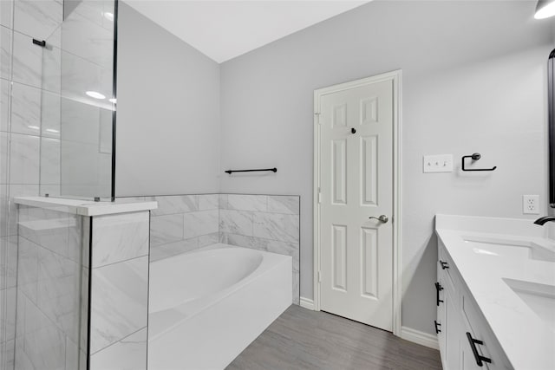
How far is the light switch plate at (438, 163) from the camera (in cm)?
164.0
